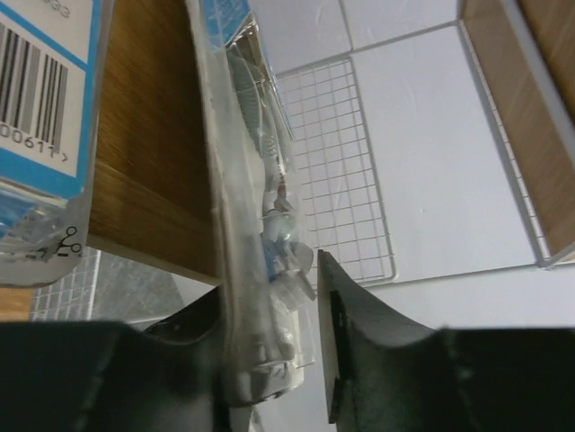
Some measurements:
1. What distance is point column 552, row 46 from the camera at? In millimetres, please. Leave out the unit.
155
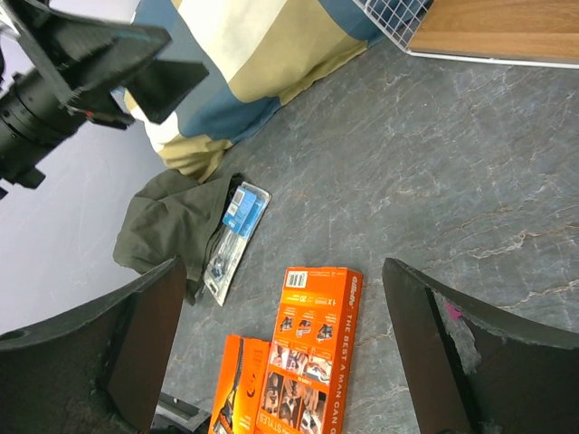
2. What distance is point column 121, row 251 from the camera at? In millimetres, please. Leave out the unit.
614
